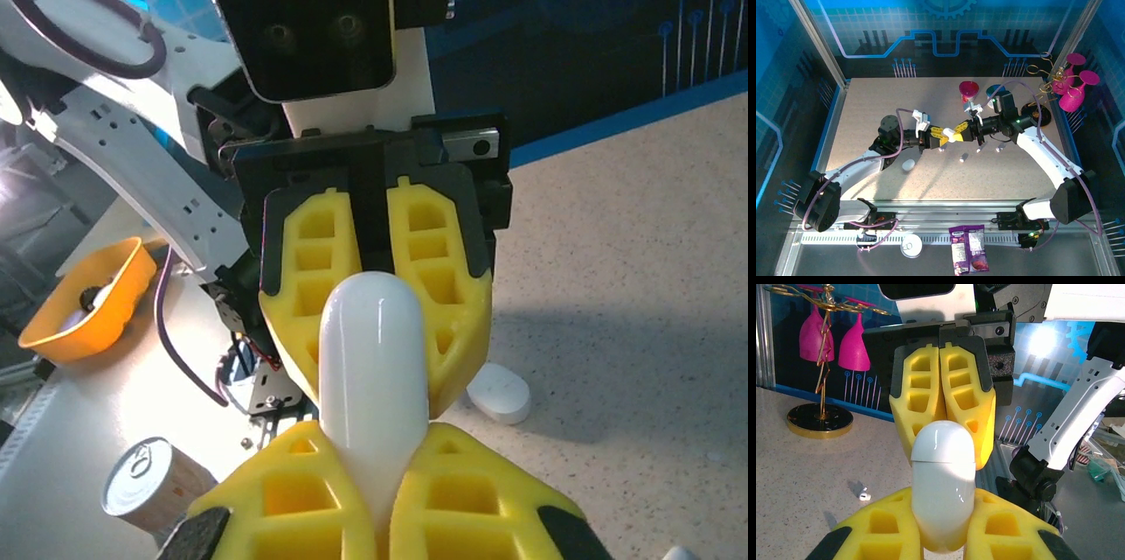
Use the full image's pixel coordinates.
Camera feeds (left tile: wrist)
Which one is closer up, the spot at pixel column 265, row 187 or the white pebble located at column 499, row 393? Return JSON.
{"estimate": "spot at pixel column 265, row 187"}
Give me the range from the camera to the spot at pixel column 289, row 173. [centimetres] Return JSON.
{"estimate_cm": 15.4}
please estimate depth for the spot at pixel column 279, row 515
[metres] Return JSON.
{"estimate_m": 0.067}
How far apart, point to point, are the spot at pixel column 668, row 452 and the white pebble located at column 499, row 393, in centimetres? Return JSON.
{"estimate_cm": 12.5}
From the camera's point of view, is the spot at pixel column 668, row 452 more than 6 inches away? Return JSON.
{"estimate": true}
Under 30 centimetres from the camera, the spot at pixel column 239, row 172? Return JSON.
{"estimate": true}
